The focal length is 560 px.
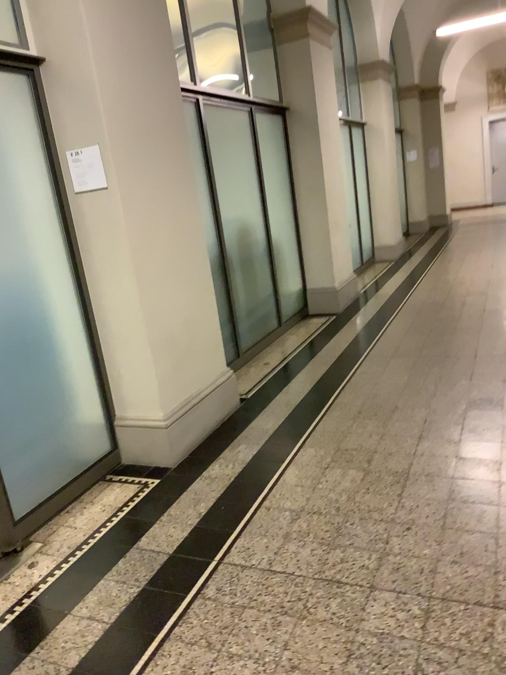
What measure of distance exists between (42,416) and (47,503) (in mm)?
426

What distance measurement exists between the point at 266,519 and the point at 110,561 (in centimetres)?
68

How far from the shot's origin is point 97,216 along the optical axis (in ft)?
9.48

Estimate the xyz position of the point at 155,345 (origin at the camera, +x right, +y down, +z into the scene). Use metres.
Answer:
(-0.52, 0.08, 3.06)

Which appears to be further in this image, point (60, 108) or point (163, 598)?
point (60, 108)

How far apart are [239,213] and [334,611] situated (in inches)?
138

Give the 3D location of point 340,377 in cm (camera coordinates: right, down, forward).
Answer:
(65, 35, 413)

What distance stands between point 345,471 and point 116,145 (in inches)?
79.0

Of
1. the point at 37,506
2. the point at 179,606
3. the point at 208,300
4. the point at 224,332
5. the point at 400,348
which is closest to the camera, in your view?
the point at 179,606

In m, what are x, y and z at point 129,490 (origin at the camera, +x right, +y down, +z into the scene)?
(-0.64, 0.83, 2.92)

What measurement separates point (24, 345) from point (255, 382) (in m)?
1.97

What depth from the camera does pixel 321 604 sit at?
1.93 meters

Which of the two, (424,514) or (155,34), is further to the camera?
(155,34)

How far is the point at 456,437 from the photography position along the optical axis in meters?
2.94

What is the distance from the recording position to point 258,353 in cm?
485

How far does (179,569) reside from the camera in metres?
2.23

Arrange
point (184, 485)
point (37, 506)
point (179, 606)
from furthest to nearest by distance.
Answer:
point (184, 485) > point (37, 506) > point (179, 606)

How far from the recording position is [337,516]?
7.96ft

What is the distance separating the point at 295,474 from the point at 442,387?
4.40 ft

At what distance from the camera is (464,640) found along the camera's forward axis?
171cm

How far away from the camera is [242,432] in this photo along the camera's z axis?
344 centimetres

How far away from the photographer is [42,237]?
2.84 meters

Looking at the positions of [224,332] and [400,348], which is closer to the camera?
[224,332]
